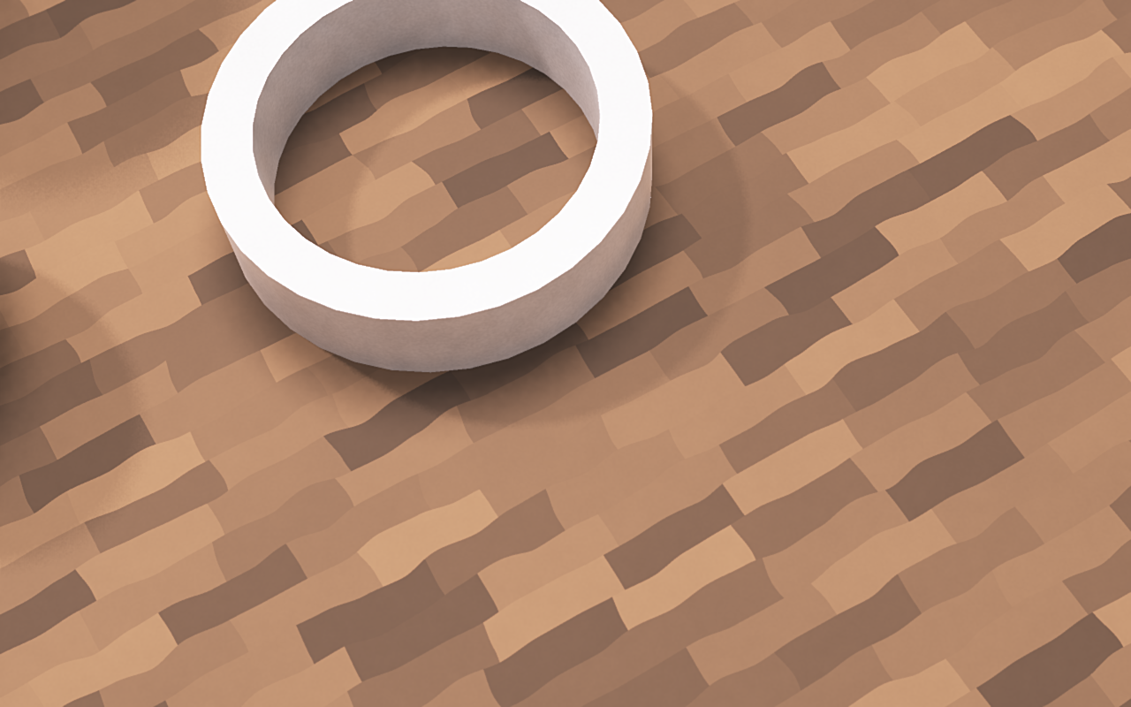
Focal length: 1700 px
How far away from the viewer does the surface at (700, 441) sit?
Relative to the camera, the surface at (700, 441) sits at a depth of 0.36 metres.
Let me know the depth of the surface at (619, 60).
The camera is separated from the surface at (619, 60) by 0.37 metres.
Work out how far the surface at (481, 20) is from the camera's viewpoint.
The camera depth at the surface at (481, 20) is 0.40 metres.
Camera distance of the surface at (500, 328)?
The camera depth at the surface at (500, 328) is 0.36 metres.
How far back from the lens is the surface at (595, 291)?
The range from the camera to the surface at (595, 291) is 0.37 metres.
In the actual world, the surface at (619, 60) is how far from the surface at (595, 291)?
Going straight from the surface at (619, 60) to the surface at (595, 291) covers 0.05 metres.
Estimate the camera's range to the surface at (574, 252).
The distance from the camera to the surface at (574, 252) is 0.35 metres.
